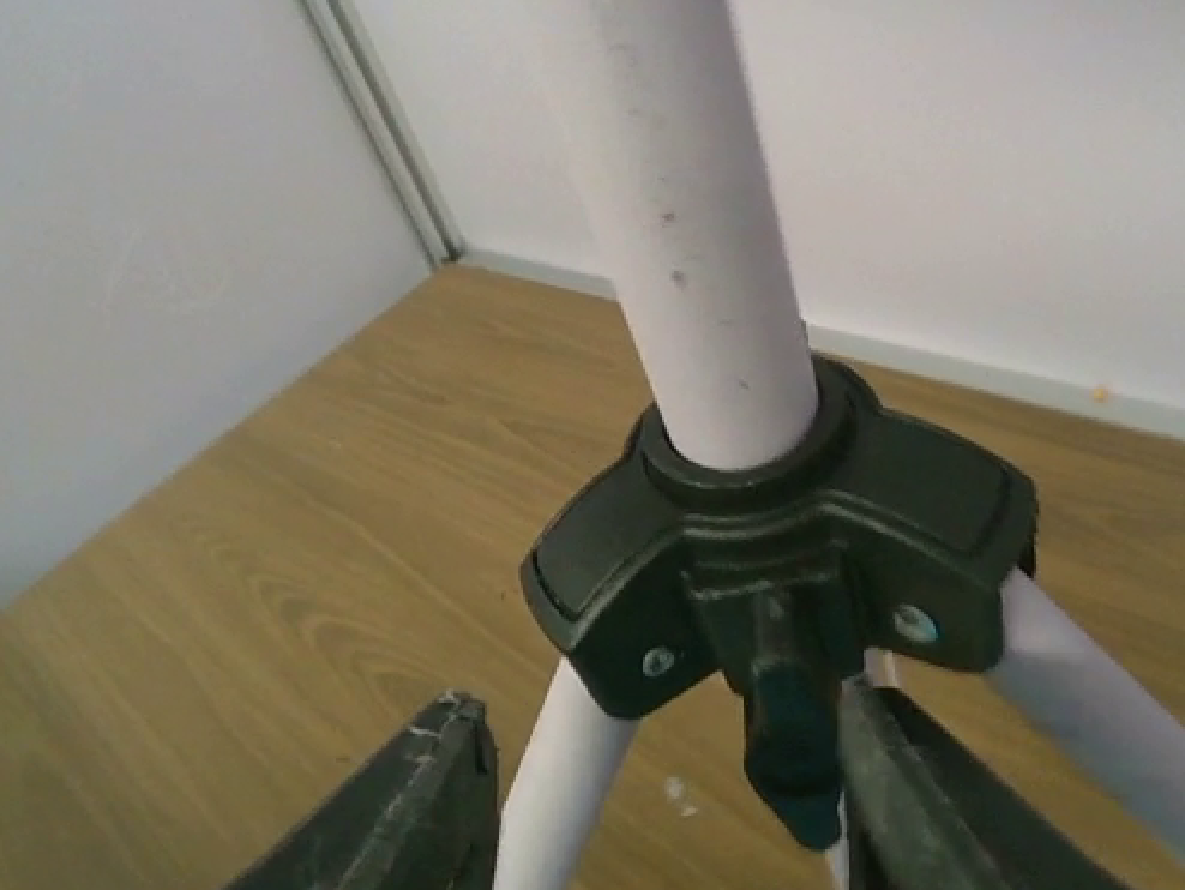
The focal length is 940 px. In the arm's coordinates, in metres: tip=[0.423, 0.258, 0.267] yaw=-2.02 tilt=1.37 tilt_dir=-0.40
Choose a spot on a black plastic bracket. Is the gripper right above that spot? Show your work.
Black plastic bracket: pixel (879, 538)
Where the gripper would land: below the picture
Error right in the picture ≈ 0.025 m
Error up in the picture ≈ 0.019 m
Picture right, in the arm's axes = (cos(yaw), sin(yaw)) = (cos(-2.02), sin(-2.02)) = (-0.434, -0.901)
Picture up, in the arm's axes = (-sin(yaw), cos(yaw)) = (0.901, -0.434)
Move = error right * picture right + error up * picture up = 0.025 * (-0.434, -0.901) + 0.019 * (0.901, -0.434) = (0.006, -0.031) m
Goal = tip + move = (0.423, 0.258) + (0.006, -0.031) = (0.429, 0.227) m
Distance to move = sqrt(0.006^2 + (-0.031)^2) = 0.032 m
Lined up (within 0.02 m)? 0.032 >= 0.02, so no
